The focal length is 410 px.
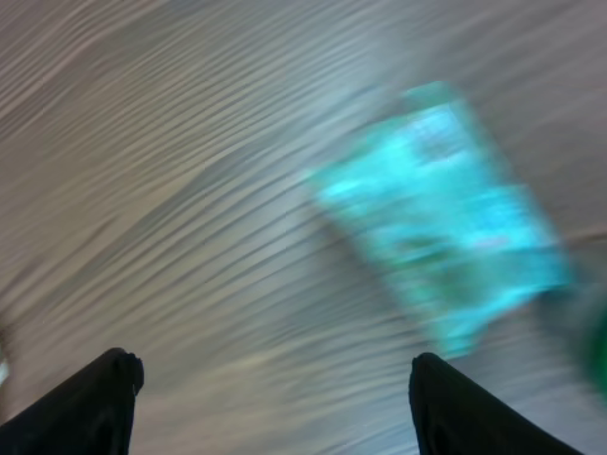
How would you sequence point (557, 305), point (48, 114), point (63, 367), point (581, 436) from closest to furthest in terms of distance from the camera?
point (557, 305), point (581, 436), point (48, 114), point (63, 367)

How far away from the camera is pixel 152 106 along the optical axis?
0.803 feet

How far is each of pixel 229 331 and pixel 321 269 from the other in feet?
0.240

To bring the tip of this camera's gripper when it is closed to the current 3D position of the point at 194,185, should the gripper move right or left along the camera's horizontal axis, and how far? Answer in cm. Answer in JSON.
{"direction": "left", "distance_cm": 6.2}

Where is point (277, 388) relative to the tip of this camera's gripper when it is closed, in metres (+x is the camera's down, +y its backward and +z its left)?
(0.068, -0.166, 0.011)

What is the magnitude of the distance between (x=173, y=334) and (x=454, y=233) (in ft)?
0.605

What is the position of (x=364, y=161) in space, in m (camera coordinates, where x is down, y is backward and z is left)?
(-0.033, -0.205, -0.030)

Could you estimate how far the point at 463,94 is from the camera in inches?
8.49

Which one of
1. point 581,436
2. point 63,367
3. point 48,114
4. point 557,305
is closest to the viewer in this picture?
point 557,305

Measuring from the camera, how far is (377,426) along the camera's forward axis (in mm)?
253

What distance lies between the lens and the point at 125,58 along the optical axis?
24.3cm

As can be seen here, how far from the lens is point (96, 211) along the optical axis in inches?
10.33

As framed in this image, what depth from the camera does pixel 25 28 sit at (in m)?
0.251

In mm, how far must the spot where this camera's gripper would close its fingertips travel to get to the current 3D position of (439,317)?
131

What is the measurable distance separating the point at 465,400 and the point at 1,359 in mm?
344

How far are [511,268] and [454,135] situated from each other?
69mm

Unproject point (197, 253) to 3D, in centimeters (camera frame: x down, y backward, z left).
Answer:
(1.6, -25.5, 6.6)

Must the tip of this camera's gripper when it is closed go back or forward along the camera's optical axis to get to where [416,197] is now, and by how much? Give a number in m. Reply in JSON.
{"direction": "forward", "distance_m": 0.108}

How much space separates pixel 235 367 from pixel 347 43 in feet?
0.673

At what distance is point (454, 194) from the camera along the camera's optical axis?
0.201m

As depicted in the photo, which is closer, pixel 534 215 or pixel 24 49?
pixel 534 215

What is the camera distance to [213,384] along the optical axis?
0.879ft

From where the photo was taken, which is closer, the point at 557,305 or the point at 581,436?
the point at 557,305

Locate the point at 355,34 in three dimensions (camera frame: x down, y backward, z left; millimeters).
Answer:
(-103, -220, -28)

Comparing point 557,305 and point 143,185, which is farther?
point 143,185

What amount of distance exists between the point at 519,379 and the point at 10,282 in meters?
0.338

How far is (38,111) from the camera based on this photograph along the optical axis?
258mm
